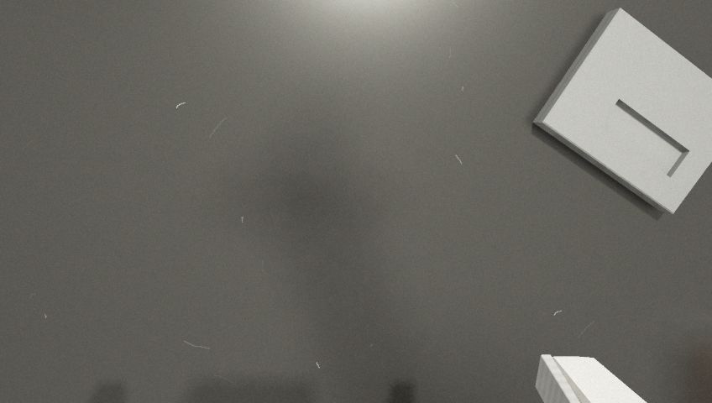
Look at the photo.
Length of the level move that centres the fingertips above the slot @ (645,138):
0.14 m
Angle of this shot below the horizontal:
79 degrees
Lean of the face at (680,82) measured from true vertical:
90 degrees
